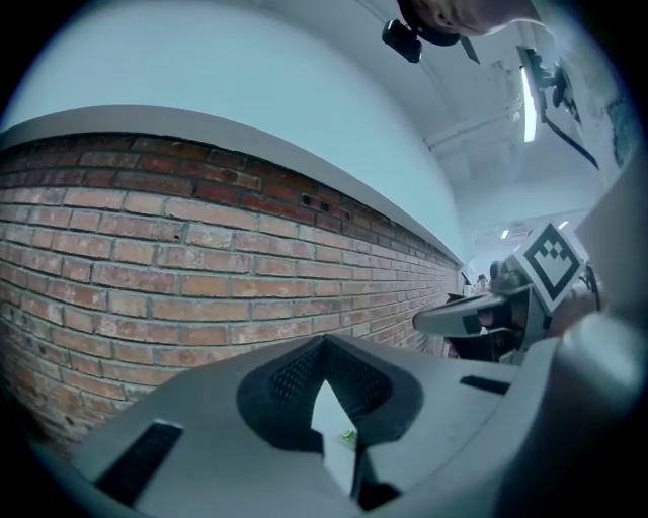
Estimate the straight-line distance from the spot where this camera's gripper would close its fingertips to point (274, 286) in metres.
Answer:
0.325

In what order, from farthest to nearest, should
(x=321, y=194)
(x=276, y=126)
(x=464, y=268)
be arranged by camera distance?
1. (x=464, y=268)
2. (x=321, y=194)
3. (x=276, y=126)

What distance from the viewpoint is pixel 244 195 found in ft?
1.223

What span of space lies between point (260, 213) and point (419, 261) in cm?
111.8

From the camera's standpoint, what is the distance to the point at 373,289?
661mm

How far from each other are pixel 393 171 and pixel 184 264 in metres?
0.847

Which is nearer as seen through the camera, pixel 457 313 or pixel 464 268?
pixel 457 313

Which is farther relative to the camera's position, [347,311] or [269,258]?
[347,311]

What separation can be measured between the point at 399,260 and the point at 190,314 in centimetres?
94.3

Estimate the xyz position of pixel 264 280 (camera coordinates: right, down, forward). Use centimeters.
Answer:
(-15.4, 5.4, 39.0)

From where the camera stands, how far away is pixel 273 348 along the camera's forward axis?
8.4cm

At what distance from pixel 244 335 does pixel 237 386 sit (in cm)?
36.8

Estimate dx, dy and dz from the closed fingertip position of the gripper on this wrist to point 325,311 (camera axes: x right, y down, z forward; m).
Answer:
(0.001, 0.116, 0.387)

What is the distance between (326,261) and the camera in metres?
0.518

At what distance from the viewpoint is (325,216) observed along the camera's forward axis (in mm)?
535

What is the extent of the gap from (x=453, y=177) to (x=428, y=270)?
261.7 cm

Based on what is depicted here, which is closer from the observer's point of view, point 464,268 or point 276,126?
point 276,126

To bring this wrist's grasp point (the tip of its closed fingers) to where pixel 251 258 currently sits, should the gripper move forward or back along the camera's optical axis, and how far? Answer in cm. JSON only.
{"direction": "forward", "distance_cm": 26.5}

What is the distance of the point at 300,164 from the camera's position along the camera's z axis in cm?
39.1

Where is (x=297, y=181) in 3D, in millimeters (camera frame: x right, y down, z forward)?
(-86, -265, 475)

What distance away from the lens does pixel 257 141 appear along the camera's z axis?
0.967 ft

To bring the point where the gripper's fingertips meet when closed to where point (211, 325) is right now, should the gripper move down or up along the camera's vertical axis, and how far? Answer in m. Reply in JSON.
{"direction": "down", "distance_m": 0.099}

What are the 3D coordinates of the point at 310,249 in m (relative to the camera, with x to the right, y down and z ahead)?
(-0.040, -0.036, 0.484)

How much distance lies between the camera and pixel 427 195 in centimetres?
96.6

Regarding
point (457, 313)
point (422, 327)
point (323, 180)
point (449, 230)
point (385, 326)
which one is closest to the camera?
point (457, 313)

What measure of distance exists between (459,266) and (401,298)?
2569 millimetres

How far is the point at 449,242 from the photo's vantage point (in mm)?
1296
